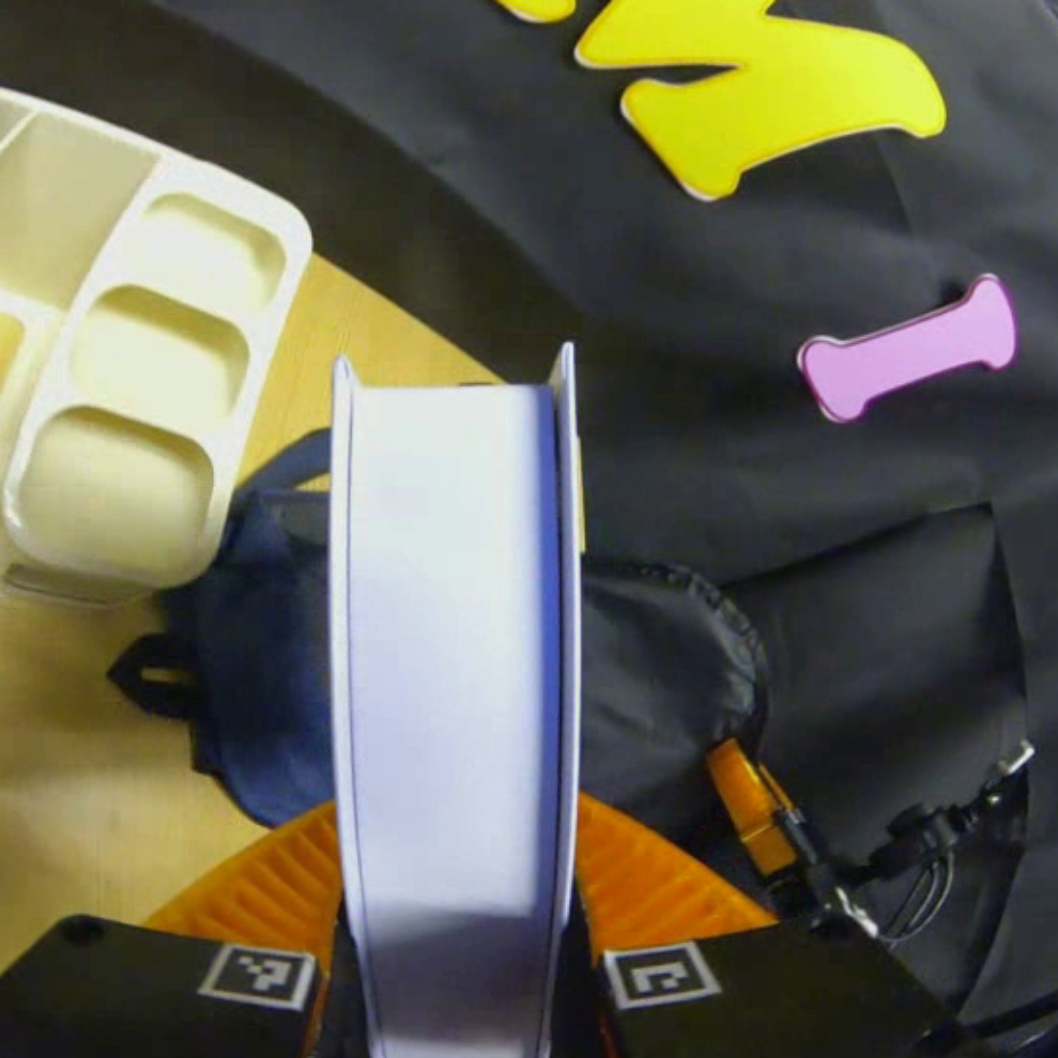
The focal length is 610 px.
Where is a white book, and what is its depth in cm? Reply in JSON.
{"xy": [454, 458], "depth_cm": 10.8}
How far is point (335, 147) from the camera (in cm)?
41.6
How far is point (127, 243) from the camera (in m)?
0.224
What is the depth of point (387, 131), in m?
0.403
